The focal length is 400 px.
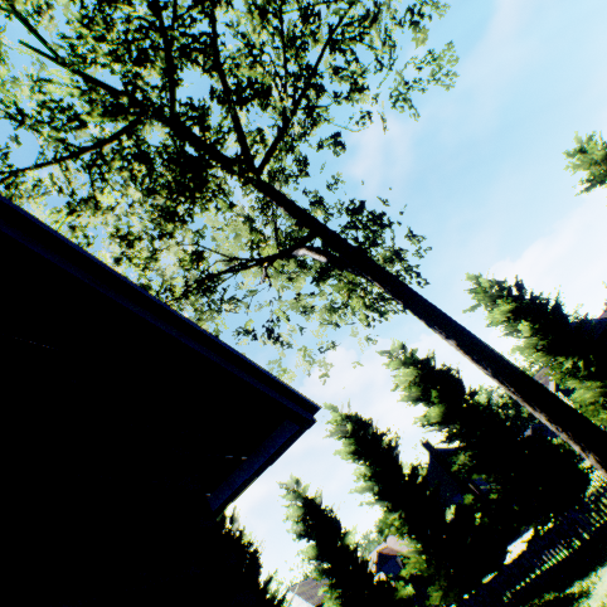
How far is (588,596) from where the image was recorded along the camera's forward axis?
11190 mm

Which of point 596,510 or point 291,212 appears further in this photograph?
point 596,510

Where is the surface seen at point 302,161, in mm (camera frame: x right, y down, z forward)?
(-101, -5513, 16190)

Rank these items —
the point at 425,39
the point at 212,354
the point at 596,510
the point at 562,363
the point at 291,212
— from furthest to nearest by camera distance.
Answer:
the point at 562,363 > the point at 596,510 > the point at 425,39 > the point at 291,212 > the point at 212,354

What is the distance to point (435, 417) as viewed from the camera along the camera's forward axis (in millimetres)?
20416

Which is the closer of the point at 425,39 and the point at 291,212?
the point at 291,212

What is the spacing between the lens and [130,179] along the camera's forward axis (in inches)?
513

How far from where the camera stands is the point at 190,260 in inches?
597

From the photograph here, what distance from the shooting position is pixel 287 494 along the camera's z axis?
75.7 ft

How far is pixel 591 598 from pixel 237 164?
1539cm

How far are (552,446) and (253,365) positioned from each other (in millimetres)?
20535

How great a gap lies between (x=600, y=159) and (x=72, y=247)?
28.9m

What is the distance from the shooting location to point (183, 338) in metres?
2.67

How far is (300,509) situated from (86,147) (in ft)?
65.8

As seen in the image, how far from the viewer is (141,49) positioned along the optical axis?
37.5 feet

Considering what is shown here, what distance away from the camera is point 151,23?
1160cm

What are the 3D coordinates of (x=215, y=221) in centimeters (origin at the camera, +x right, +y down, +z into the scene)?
(-406, -369, 1838)

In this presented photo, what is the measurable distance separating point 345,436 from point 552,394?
16.1 metres

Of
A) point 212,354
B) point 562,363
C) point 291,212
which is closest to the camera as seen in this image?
point 212,354

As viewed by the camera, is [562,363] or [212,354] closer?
[212,354]

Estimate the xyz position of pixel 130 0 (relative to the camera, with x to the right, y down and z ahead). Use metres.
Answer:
(-4.61, -7.93, 10.83)

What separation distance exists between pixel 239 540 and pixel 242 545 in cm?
39

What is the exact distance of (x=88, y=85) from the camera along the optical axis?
11.8m
